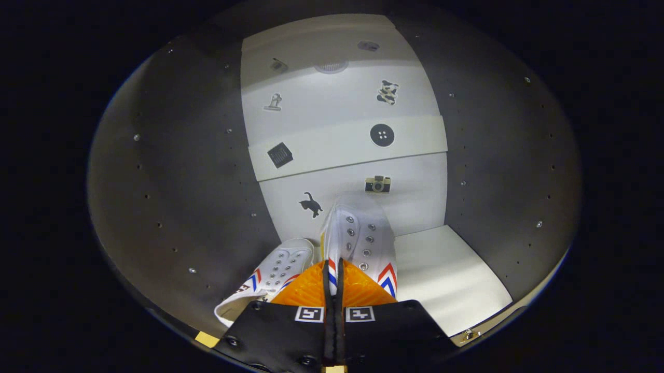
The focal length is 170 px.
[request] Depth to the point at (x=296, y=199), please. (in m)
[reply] 0.282 m
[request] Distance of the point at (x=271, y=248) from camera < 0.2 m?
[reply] no
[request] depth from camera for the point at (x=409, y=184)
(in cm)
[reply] 26.6 cm
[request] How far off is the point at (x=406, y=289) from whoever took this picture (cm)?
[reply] 16.7 cm
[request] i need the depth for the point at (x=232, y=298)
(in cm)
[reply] 12.7 cm
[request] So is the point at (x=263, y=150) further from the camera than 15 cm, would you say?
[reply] yes
